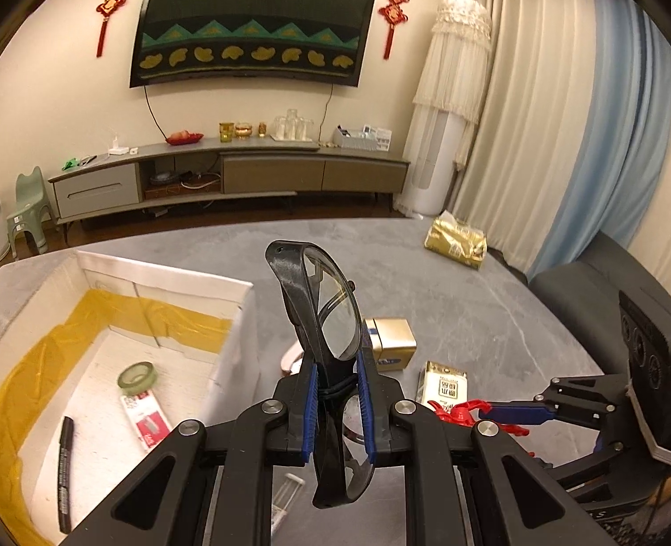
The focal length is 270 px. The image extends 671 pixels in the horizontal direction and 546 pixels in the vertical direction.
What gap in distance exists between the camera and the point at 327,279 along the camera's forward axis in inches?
5.03

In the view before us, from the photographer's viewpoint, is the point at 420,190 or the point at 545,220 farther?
the point at 420,190

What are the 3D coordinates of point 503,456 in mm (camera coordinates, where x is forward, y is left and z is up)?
(50, -45, -49)

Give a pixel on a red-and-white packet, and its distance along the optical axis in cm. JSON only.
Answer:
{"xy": [147, 424], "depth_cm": 17.7}

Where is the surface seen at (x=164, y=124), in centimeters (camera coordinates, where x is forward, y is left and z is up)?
(125.3, 104.5, 91.9)

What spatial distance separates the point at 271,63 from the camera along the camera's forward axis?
1.21 meters

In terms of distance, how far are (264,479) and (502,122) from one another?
201.6 centimetres

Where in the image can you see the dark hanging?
(253, 31)

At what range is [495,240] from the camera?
5.470 ft

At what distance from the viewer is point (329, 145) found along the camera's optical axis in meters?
1.66

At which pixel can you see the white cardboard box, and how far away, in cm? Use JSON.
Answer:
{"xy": [245, 319], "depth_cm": 18.5}

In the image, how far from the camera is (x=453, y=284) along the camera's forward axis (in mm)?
474

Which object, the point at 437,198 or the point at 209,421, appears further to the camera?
the point at 437,198

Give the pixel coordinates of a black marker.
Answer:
(63, 461)

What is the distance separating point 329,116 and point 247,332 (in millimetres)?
1831

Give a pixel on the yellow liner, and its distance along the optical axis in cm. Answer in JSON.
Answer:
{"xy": [129, 316], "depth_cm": 23.7}

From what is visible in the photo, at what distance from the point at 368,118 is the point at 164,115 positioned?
138.9 centimetres

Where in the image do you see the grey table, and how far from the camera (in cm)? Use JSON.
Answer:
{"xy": [492, 302], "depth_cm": 44.8}

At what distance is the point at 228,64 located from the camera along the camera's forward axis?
1121 millimetres

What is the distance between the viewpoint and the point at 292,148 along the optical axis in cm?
138.2

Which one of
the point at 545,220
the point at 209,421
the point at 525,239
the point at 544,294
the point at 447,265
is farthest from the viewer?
the point at 525,239

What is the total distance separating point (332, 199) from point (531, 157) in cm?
138.7

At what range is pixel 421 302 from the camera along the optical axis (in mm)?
416
